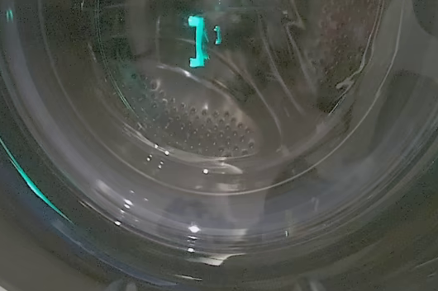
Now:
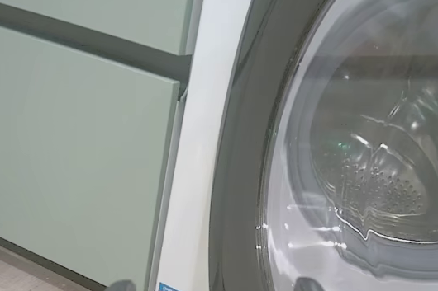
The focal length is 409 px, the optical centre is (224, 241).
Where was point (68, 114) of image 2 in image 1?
out of view
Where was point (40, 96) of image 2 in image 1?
out of view
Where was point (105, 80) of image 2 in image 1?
out of view
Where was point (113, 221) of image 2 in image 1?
out of view
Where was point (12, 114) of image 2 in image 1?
out of view
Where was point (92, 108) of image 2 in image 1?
out of view
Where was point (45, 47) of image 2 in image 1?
out of view
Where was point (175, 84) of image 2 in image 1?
out of view
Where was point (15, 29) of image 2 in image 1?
out of view
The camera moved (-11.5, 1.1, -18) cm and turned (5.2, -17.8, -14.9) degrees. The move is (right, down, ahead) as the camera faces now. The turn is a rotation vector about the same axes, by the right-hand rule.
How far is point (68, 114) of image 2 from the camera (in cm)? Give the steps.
Same point in image 1: out of view, so can't triangulate
Estimated depth: about 59.5 cm
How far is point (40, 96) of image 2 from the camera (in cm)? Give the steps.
Same point in image 1: out of view, so can't triangulate
Estimated depth: about 59.8 cm
